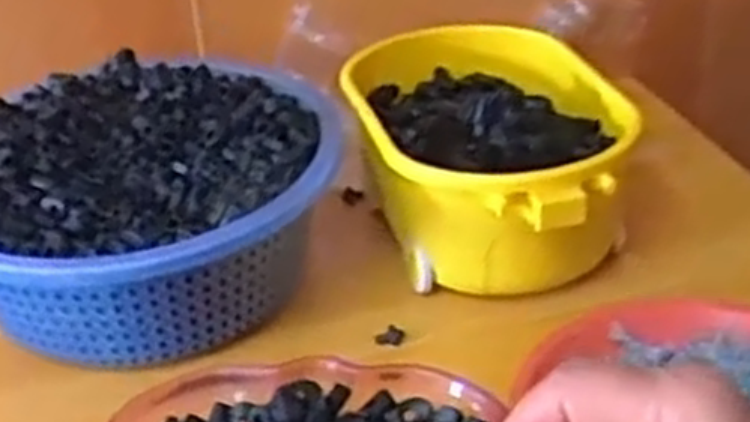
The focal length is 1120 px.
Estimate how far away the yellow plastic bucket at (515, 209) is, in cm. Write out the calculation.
Edge pixels: (356, 120), (642, 120)
True size ≈ 19.6 cm
Size in pixels = 642 - 356 = 286 px
Distance = focal length * true size / size in pixels = 1120 * 19.6 / 286 = 76.8 cm
